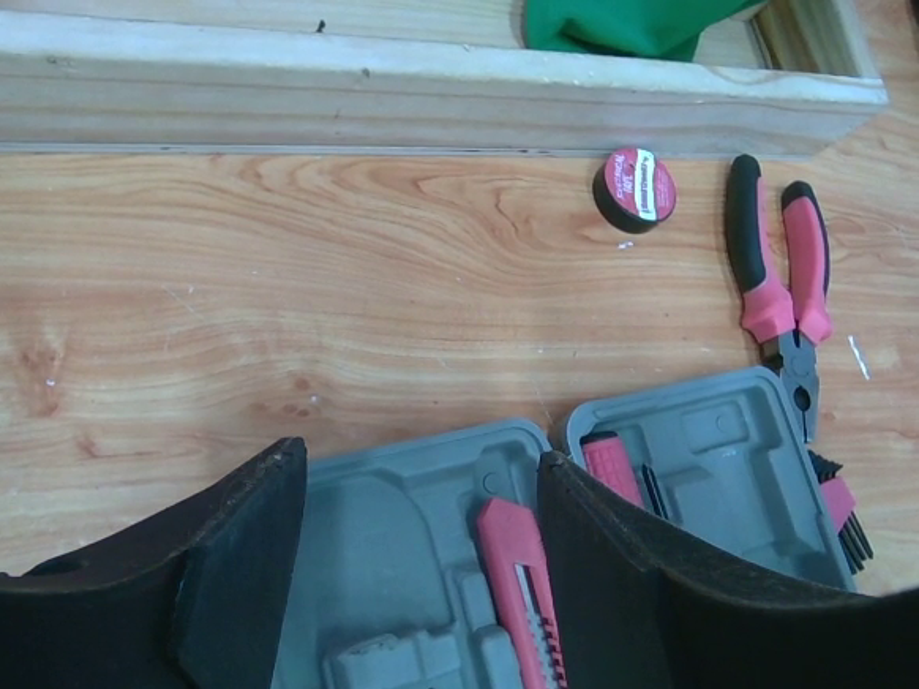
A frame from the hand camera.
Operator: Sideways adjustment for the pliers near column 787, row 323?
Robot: right by 18.0 cm
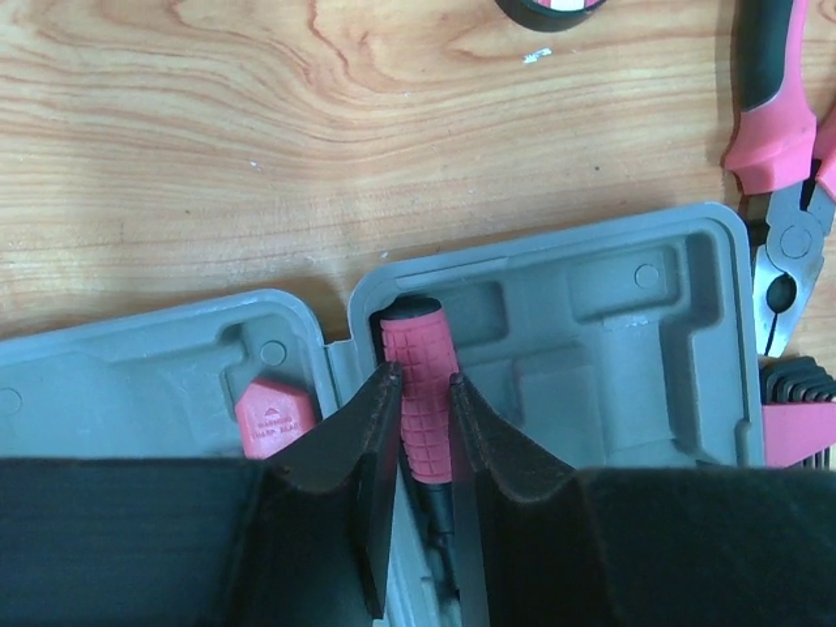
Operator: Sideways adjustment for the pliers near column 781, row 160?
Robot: right by 11.0 cm
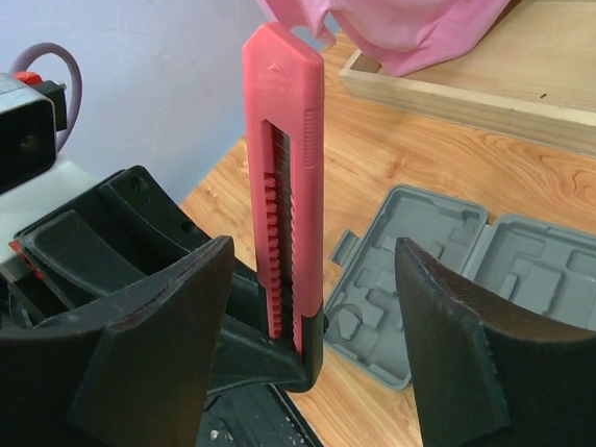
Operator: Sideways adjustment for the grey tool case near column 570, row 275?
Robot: right by 21.9 cm
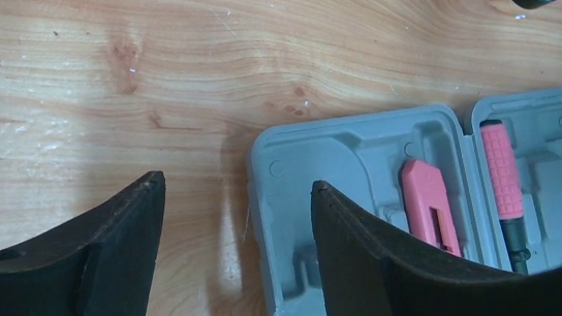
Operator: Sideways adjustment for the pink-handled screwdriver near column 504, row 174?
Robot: right by 14.6 cm
